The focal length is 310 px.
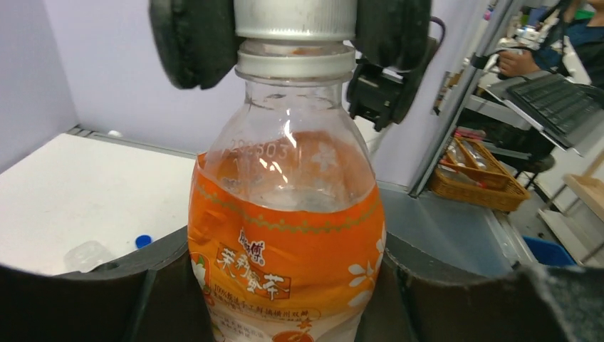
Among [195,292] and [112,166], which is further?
[112,166]

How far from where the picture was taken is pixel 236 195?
0.07 metres

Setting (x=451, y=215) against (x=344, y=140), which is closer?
(x=344, y=140)

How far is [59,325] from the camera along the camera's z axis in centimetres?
4.6

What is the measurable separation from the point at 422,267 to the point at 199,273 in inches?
2.34

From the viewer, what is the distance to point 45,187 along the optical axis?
2.284 ft

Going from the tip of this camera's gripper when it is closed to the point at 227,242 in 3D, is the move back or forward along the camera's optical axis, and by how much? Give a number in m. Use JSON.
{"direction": "back", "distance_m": 0.074}

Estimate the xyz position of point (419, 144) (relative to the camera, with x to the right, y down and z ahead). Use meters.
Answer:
(0.331, -0.083, 0.856)

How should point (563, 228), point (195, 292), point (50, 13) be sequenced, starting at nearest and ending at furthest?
point (195, 292), point (50, 13), point (563, 228)

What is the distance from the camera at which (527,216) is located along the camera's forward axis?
94.58 inches

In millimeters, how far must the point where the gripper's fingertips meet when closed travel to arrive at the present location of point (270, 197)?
79

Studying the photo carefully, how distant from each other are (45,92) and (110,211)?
0.39m

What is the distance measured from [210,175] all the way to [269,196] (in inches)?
0.71

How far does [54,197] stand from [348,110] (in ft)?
2.19

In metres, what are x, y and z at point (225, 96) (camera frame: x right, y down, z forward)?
(-0.202, -0.211, 0.829)

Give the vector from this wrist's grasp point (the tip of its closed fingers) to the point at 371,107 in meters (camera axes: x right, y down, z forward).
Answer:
(0.111, -0.118, 0.311)

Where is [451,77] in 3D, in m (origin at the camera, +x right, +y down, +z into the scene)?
(0.361, -0.233, 0.733)

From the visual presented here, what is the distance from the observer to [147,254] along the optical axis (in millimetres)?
84

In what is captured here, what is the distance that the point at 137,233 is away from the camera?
2.113 ft

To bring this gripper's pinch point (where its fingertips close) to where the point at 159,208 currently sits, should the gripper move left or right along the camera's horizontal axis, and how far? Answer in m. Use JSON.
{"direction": "left", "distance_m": 0.319}

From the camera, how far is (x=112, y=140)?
0.91 metres

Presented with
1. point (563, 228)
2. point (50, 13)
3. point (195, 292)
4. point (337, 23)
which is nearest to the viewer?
point (337, 23)

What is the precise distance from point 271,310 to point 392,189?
2.914 ft

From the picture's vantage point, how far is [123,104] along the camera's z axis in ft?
2.88

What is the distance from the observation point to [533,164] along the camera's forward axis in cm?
141.2

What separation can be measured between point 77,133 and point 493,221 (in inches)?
48.79

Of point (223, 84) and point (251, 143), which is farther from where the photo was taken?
point (223, 84)
